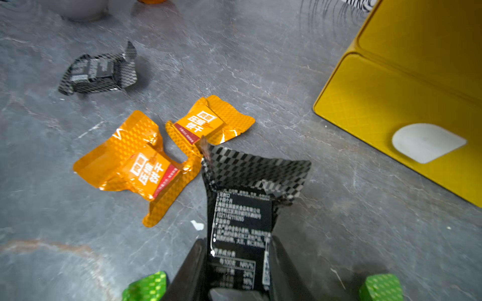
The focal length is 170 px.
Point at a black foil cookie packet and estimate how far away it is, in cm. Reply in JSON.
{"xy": [104, 72], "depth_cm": 19.3}
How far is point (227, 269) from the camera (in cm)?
8.0
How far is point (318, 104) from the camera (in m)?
0.196
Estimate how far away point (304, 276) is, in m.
0.129
